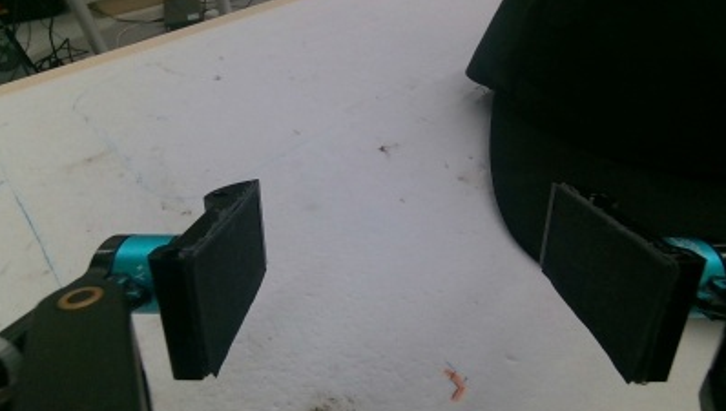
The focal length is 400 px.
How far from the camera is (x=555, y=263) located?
0.103 m

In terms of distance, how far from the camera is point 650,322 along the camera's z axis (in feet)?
0.225

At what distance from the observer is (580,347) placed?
153 millimetres

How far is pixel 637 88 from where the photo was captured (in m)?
0.218

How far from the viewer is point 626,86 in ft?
0.720

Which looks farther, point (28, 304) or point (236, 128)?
point (236, 128)

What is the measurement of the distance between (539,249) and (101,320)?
0.176m

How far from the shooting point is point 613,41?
0.215m

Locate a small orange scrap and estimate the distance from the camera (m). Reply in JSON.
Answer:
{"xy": [455, 382], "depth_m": 0.145}

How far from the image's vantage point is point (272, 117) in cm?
27.9

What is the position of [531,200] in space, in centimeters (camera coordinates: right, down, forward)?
(9.0, -0.3, 21.0)

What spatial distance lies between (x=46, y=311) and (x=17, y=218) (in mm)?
199

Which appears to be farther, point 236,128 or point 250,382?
point 236,128

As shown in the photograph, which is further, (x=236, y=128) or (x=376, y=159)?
(x=236, y=128)

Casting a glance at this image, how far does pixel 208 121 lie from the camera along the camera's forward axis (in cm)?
27.6

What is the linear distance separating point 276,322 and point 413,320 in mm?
57

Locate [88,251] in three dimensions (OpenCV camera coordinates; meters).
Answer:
(-0.134, 0.022, 0.194)

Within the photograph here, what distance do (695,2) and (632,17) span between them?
27 mm
